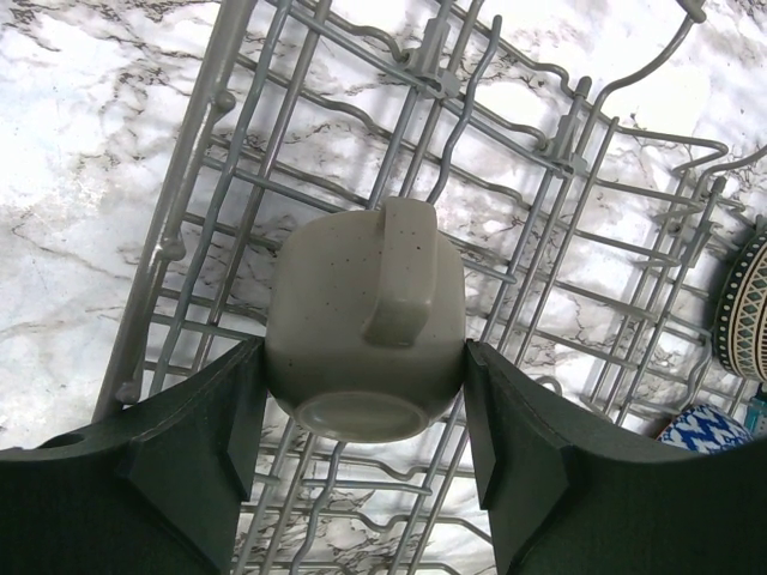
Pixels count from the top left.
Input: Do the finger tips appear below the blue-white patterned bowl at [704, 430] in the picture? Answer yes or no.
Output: no
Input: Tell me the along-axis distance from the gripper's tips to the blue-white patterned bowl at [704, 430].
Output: about 0.046 metres
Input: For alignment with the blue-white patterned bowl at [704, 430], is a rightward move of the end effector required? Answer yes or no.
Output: yes
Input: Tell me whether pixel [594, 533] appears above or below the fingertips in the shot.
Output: below
